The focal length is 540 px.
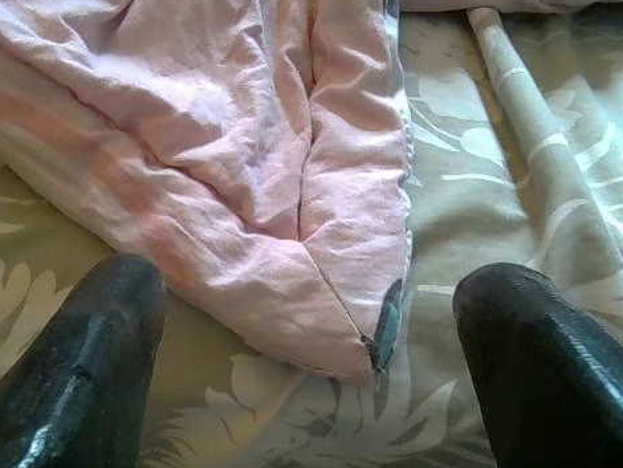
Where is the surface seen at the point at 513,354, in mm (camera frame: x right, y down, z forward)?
(30, 18, 82)

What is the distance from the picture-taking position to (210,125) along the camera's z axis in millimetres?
231

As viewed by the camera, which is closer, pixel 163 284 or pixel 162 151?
pixel 163 284

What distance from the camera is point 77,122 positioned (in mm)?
211

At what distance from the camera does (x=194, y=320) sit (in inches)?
8.71

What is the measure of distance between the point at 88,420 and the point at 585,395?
2.30 inches

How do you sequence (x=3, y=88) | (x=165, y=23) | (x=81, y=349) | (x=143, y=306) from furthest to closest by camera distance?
(x=165, y=23), (x=3, y=88), (x=143, y=306), (x=81, y=349)

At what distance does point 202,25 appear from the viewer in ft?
0.827

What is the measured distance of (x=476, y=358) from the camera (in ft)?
0.317

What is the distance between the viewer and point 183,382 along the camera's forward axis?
227 millimetres

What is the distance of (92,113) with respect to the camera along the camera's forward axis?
212mm

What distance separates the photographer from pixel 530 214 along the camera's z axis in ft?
0.877

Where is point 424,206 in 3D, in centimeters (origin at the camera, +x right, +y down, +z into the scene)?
(5.3, -1.3, 26.0)

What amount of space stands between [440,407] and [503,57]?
0.202 meters

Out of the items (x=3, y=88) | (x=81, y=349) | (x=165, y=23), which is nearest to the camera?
(x=81, y=349)

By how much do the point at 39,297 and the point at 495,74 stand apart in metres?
0.269

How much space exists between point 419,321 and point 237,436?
98mm

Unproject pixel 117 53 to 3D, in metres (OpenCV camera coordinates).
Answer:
(-0.085, -0.079, 0.231)

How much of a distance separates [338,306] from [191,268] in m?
0.060

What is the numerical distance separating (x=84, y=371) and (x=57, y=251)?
17.9 centimetres

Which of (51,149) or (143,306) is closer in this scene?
(143,306)

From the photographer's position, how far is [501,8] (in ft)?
1.152
